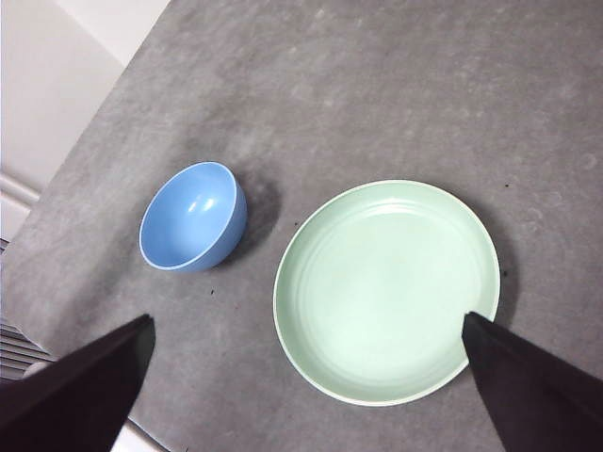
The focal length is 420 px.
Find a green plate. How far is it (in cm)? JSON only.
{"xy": [386, 287], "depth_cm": 37.6}
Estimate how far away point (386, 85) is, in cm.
49.3
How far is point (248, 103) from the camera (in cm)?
60.2
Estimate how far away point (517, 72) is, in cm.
42.0
